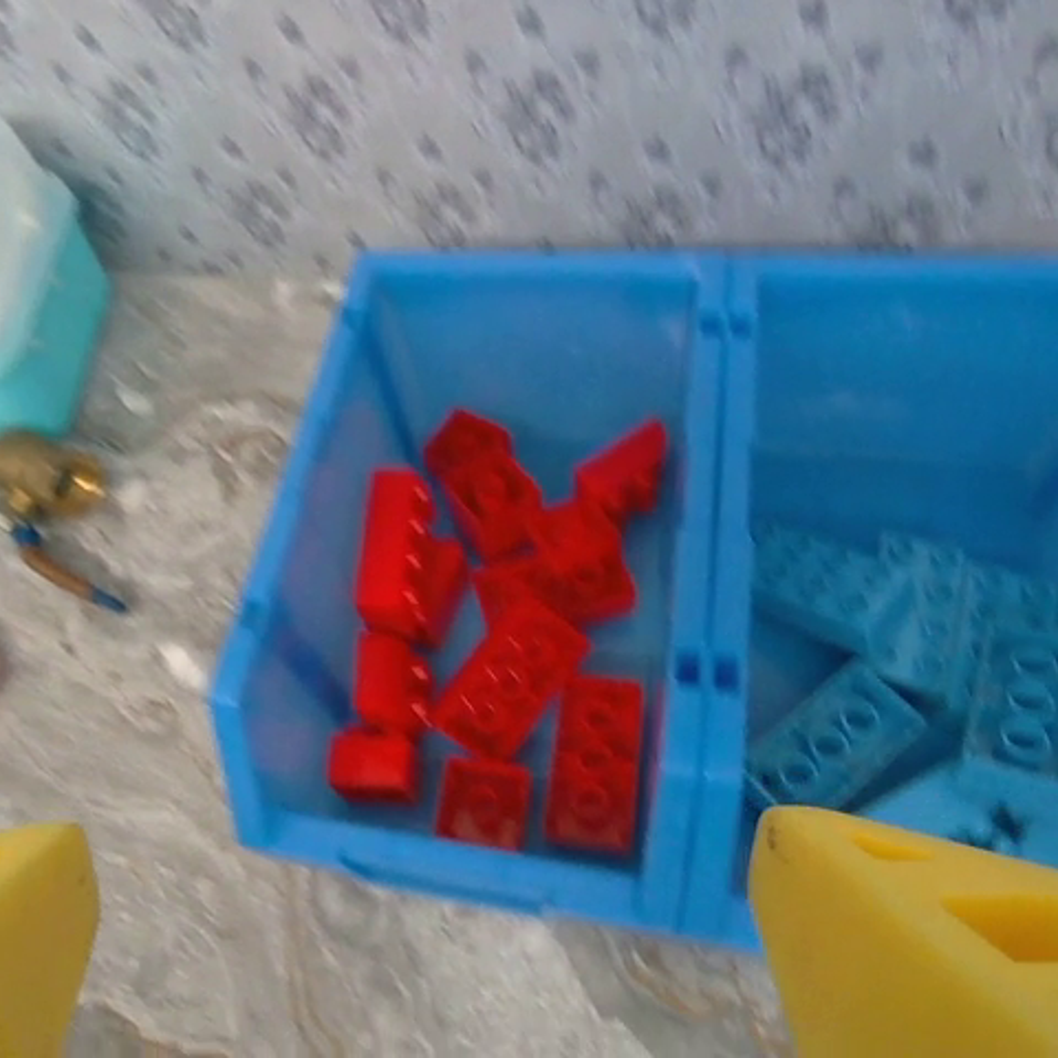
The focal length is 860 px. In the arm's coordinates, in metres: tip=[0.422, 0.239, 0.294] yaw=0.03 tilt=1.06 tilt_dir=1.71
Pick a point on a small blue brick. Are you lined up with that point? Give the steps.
Small blue brick: pixel (847, 732)
Where the gripper would land if lowered straight down: (564, 1043)
Offset right in the picture ≈ 0.116 m
Offset up in the picture ≈ 0.093 m
Picture right, in the arm's axes = (cos(yaw), sin(yaw)) = (cos(0.03), sin(0.03)) = (1.000, 0.030)
Picture up, in the arm's axes = (-sin(yaw), cos(yaw)) = (-0.030, 1.000)
Move = offset right · picture right + offset up · picture up = 0.116 · (1.000, 0.030) + 0.093 · (-0.030, 1.000) = (0.113, 0.096) m
Target = tip + move = (0.422, 0.239) + (0.113, 0.096) = (0.535, 0.335) m
Distance to move = √(0.113² + 0.096²) = 0.148 m
Lined up (within 0.02 m)? 0.148 ≥ 0.02, so no
